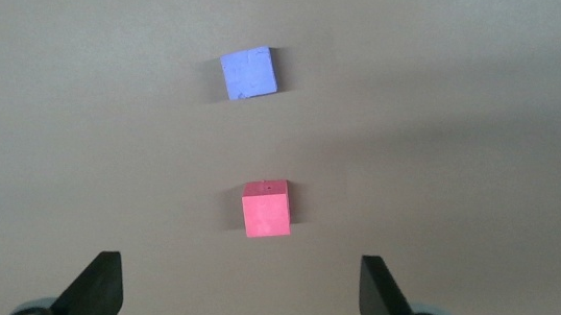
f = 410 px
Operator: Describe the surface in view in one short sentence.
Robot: It is a plain, smooth, greyish-beige surface.
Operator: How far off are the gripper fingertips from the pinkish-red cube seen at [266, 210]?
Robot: 388 mm
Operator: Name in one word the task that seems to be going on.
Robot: Stacking
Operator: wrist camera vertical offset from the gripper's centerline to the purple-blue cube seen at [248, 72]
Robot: Up: 98 mm
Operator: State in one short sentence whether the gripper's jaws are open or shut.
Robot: The gripper's jaws are wide open.
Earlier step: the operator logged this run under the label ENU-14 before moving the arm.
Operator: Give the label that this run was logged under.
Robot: ENU-14
